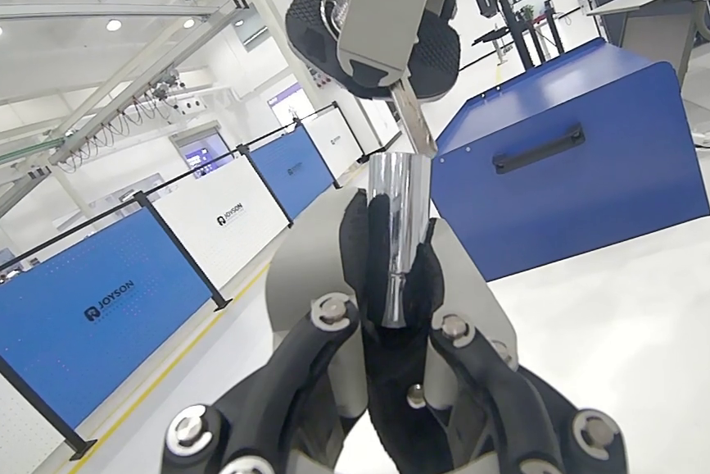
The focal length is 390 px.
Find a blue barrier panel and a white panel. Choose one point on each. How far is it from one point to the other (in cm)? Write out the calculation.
Blue barrier panel: pixel (60, 356), depth ≈ 237.6 cm
White panel: pixel (216, 243), depth ≈ 368.8 cm
Offset across the image ≈ 79.8 cm
Depth offset = 368.8 - 237.6 = 131.2 cm
Straight-line distance = sqrt(offset across the image^2 + depth offset^2) = sqrt(79.8^2 + 131.2^2) = 153.6 cm
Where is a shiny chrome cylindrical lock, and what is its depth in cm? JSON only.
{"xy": [395, 233], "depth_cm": 11.8}
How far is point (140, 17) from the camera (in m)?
4.71
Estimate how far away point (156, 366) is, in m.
2.89
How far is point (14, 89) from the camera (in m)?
4.52
